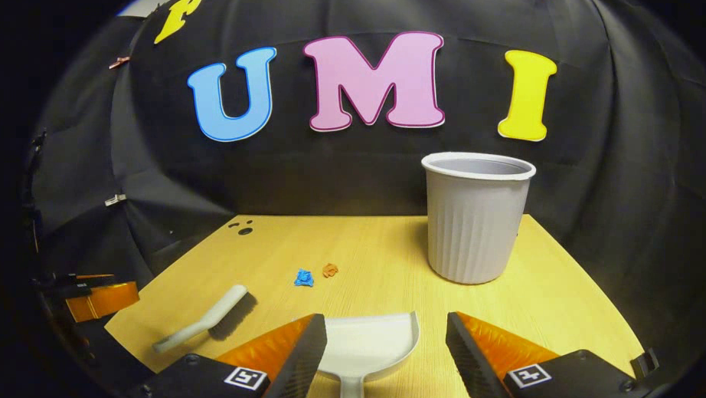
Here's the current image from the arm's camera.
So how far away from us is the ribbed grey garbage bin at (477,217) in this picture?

Roughly 365 millimeters from the viewpoint.

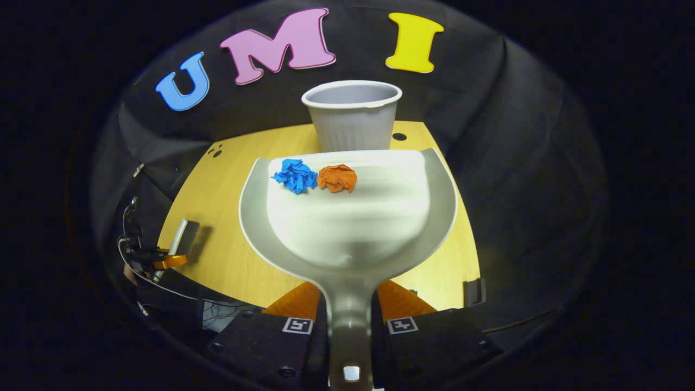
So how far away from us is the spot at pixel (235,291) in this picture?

Roughly 228 millimeters from the viewpoint.

